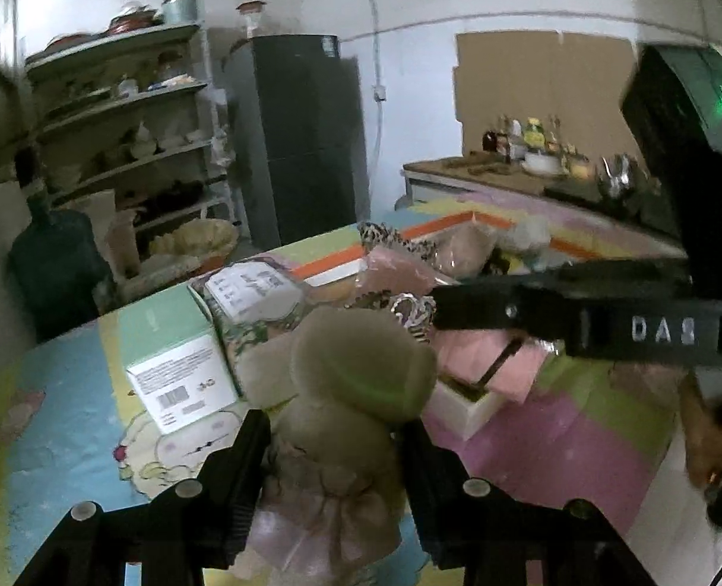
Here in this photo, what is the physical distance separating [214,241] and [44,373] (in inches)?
38.67

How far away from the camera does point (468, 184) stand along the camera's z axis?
1.171 m

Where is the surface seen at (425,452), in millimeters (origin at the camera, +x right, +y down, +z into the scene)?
(18, 43, 91)

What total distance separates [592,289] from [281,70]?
2034mm

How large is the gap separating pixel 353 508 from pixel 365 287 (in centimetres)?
10.9

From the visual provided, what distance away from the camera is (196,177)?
1.965m

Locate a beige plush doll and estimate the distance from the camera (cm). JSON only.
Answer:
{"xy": [356, 385], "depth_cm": 10.3}

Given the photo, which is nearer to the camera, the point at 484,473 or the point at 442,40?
the point at 484,473

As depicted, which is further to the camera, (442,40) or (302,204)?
(302,204)

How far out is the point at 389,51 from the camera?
1.785 metres

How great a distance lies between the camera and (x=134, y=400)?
248 mm

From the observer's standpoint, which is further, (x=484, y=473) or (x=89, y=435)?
(x=89, y=435)

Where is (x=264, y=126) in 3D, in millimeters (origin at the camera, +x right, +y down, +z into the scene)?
(-493, -898, 1747)

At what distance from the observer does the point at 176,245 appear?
3.978ft

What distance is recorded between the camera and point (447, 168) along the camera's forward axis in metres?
1.305

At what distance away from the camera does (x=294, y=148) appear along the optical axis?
75.48 inches

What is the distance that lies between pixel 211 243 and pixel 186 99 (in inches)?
49.47

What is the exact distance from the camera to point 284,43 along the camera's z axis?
1.584m
